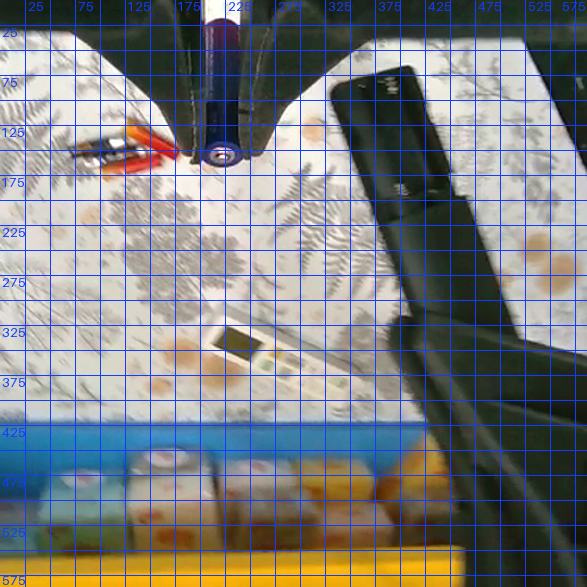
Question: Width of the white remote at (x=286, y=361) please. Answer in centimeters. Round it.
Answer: About 4 centimeters.

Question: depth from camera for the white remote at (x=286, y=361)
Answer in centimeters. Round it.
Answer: Somewhere near 49 centimeters.

